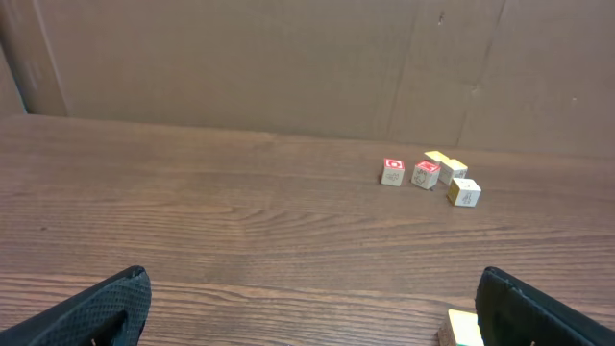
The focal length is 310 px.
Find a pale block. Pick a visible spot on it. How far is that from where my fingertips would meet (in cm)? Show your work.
Where the fingertips would meet: pixel (305, 284), depth ≈ 9.5 cm
Pale block: pixel (394, 168), depth ≈ 46.6 cm
Forward = object depth − fingertip depth = 46.6 − 9.5 = 37.1 cm
Right of the fingertips ≈ 12.9 cm
Down from the fingertips ≈ -4.1 cm
Distance = √(forward² + right² + down²) = √(37.1² + 12.9² + (-4.1)²) = 39.5 cm
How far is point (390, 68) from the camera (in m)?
0.563
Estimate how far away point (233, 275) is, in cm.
30.5
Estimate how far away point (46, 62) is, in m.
0.579
